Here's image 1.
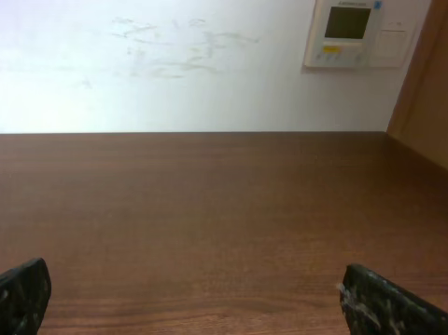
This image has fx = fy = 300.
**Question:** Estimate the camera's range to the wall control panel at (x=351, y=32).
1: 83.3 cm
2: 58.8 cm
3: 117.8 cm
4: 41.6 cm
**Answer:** 2

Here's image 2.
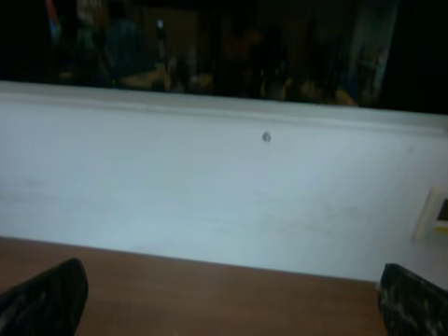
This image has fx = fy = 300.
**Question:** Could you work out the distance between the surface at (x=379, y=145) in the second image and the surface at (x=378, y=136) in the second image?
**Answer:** 1.7 cm

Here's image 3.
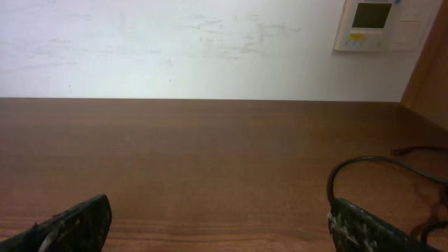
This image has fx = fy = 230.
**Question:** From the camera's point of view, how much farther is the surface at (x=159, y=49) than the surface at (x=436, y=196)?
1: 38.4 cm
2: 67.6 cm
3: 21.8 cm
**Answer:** 3

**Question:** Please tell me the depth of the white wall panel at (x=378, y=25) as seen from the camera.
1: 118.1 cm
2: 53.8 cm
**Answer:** 2

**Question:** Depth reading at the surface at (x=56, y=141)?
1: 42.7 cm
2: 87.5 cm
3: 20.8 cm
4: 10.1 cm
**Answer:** 1

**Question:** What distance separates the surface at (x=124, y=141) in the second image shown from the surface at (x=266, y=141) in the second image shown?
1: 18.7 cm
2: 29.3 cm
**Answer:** 2

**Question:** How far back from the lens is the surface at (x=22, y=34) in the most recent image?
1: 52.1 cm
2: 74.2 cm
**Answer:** 1

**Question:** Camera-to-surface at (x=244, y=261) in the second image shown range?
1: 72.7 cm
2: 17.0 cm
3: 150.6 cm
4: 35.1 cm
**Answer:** 1

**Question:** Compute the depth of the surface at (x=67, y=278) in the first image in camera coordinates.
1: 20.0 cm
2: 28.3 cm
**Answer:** 2

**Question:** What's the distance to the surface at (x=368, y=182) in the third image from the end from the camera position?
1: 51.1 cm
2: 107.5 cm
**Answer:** 1

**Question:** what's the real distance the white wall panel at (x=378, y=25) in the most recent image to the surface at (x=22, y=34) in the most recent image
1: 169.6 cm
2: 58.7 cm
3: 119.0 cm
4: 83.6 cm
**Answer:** 4

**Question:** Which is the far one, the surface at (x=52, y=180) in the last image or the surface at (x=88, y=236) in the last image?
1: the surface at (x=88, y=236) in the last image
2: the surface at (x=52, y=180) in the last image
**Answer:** 2

